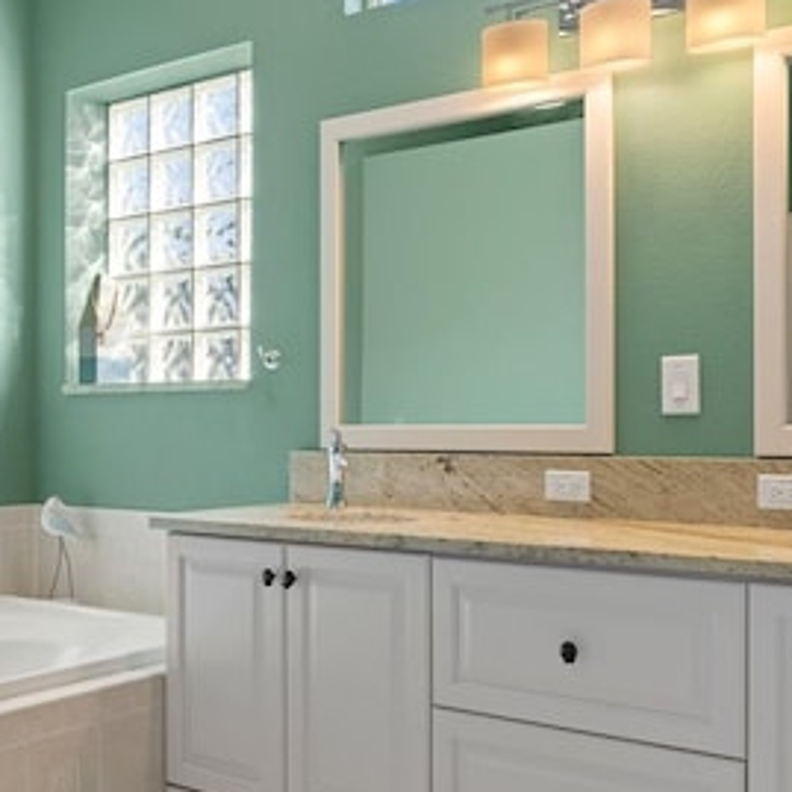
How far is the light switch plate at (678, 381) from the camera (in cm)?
239.3
